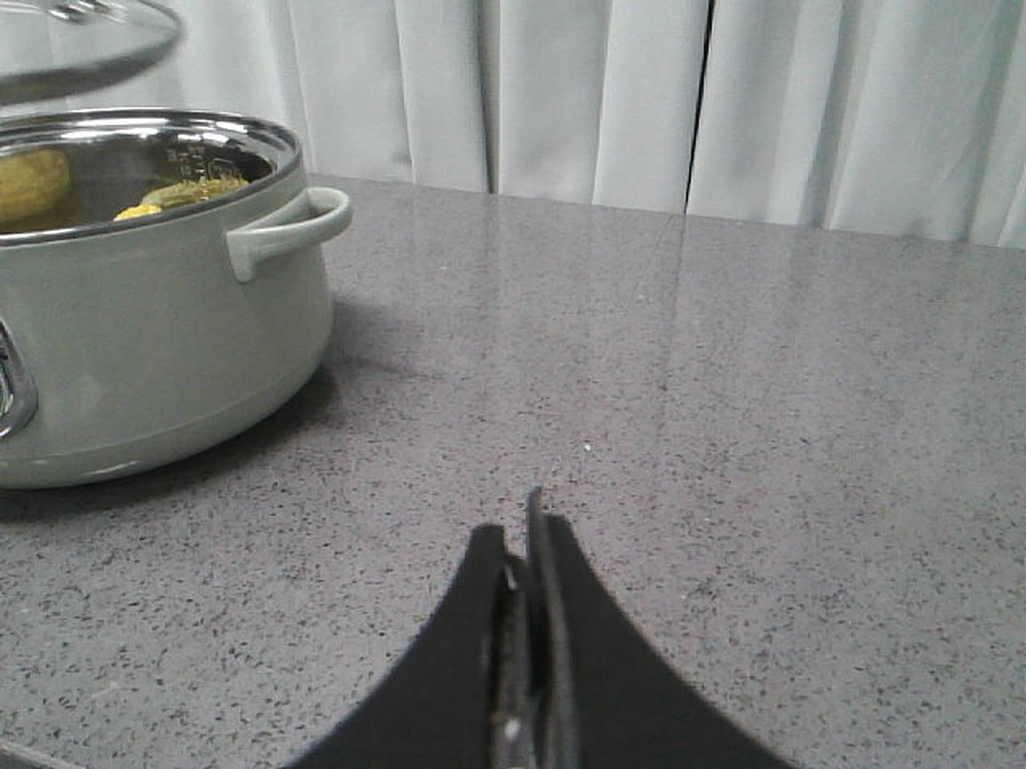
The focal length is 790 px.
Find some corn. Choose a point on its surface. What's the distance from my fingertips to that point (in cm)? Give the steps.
Where the fingertips would meet: at (528, 582), depth ≈ 11.7 cm
Corn: at (37, 175), depth ≈ 48.4 cm
Forward = object depth - fingertip depth = 48.4 - 11.7 = 36.7 cm
Right of the fingertips ≈ -28.9 cm
Down from the fingertips ≈ -14.8 cm
Distance = √(forward² + right² + down²) = √(36.7² + (-28.9)² + (-14.8)²) = 49.0 cm
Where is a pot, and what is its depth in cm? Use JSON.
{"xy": [157, 332], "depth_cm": 35.1}
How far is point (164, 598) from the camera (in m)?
0.329
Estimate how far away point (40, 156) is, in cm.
48.0
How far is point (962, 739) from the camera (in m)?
0.276
